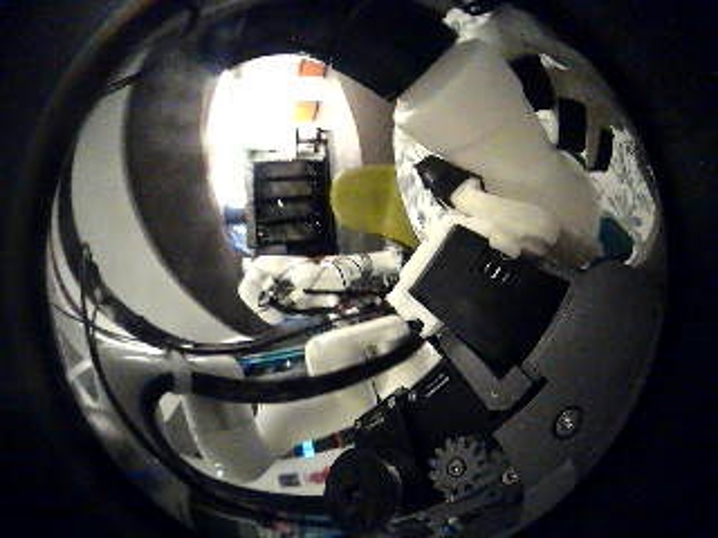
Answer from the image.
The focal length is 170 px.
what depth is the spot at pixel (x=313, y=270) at 0.5 meters
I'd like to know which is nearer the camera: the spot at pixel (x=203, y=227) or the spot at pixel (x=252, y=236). The spot at pixel (x=203, y=227)
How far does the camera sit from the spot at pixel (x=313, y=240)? 4.0 meters
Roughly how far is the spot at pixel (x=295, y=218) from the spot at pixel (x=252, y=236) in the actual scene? 1.0 meters
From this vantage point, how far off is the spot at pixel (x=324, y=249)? 4.1 meters
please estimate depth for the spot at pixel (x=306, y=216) 3.8 meters
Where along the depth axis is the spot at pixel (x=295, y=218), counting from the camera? 3.7 meters
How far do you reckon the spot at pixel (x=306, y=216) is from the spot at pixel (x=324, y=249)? 0.9 meters
